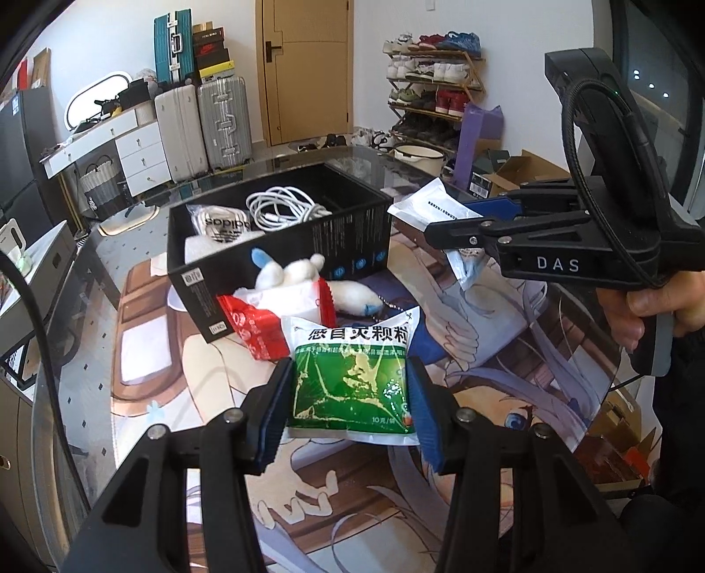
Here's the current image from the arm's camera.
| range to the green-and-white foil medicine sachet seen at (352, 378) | 0.11 m |
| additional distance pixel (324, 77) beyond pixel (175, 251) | 1.78 m |
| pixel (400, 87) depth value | 1.58 m |
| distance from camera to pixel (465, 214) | 0.18 m |
